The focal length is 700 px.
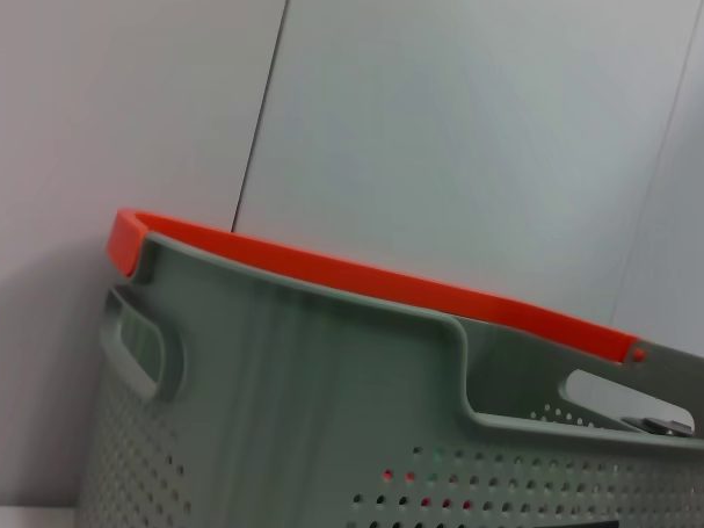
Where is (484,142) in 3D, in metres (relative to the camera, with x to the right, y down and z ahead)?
(0.109, -0.101, 0.585)

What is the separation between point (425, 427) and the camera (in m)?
0.269

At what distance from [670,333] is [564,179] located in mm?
234

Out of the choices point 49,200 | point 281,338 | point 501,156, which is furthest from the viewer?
point 501,156

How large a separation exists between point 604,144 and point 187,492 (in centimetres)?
51.5

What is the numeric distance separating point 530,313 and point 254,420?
0.389 metres

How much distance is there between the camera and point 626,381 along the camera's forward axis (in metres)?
0.519

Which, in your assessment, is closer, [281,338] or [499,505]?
[281,338]

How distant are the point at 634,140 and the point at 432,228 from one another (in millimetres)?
234

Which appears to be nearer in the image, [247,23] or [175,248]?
[175,248]

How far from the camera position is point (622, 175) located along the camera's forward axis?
66.7cm

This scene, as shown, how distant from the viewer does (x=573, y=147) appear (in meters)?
0.632

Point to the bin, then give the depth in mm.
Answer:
(335, 432), 253 mm

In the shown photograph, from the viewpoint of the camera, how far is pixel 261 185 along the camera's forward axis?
50.2 cm

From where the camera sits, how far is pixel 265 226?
509 mm

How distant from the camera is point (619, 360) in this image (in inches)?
20.77

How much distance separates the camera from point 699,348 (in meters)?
0.773

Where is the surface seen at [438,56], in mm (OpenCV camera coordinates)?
(67, -160, 550)
